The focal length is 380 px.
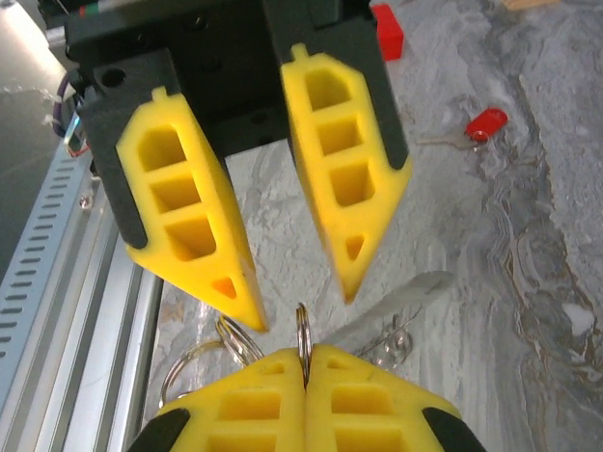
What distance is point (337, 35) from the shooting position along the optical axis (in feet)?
0.31

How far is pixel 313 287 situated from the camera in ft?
0.91

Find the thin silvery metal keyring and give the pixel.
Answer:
(301, 332)

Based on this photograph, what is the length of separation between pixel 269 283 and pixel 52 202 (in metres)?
0.22

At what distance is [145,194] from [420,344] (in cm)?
21.6

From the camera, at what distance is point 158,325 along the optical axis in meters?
0.27

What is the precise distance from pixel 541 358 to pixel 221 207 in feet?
0.80

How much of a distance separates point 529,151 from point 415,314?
18.5cm

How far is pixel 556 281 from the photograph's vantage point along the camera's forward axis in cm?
26.4

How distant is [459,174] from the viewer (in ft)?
1.05

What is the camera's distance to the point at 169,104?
0.09 meters

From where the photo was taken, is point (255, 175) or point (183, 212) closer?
point (183, 212)

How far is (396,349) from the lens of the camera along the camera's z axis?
25.0 centimetres

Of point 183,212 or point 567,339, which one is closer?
point 183,212

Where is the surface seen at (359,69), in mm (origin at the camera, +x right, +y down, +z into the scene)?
(15, -40, 95)

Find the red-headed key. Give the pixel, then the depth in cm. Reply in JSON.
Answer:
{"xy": [485, 123], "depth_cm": 33.8}

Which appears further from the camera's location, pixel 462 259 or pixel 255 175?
pixel 255 175

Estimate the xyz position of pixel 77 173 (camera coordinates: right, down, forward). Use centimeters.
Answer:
(-21.6, -5.0, 36.0)

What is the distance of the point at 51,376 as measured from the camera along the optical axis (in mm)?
261
